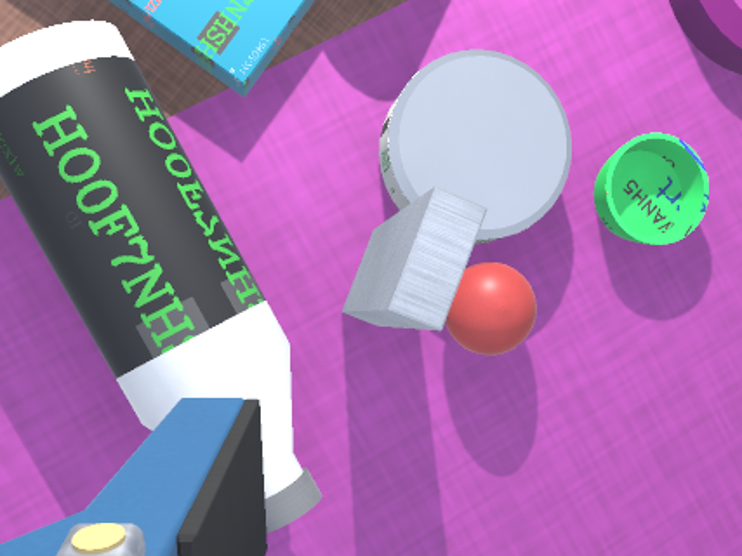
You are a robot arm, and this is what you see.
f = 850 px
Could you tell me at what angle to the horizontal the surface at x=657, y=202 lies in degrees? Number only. 0
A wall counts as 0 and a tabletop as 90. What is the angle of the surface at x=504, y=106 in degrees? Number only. 90
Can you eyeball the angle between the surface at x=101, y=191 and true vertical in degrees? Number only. 89
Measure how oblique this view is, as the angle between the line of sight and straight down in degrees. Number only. 8
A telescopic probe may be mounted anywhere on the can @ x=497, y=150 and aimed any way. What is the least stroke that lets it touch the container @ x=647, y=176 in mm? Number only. 21
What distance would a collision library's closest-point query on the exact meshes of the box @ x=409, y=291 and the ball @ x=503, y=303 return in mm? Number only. 21
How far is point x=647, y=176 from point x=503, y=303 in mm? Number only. 113
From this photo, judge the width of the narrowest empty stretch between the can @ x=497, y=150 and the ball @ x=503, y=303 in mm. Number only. 10
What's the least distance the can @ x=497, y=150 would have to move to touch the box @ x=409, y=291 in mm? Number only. 8
